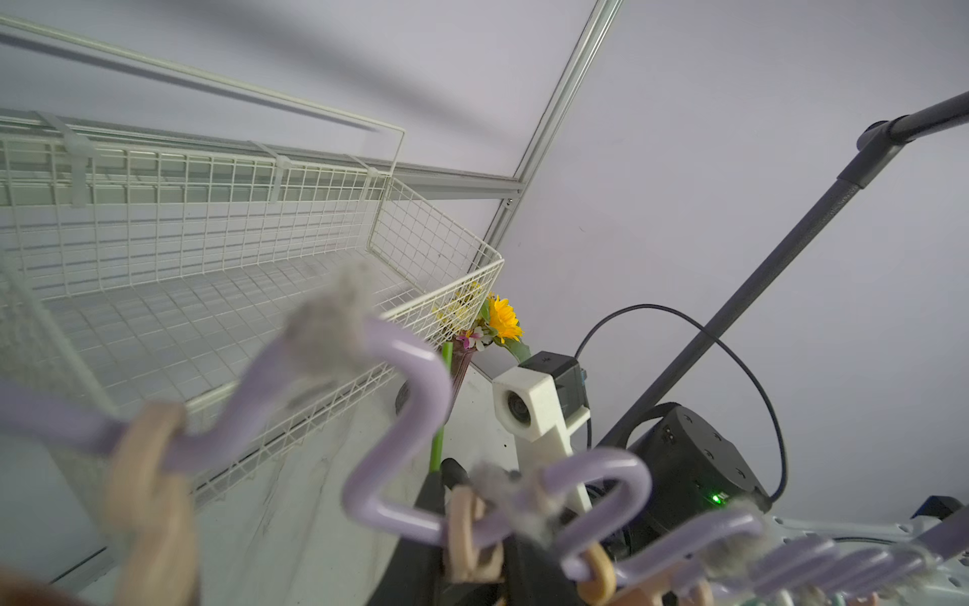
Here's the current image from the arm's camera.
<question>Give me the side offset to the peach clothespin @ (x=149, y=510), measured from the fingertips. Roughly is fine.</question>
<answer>Left: 0.06 m</answer>
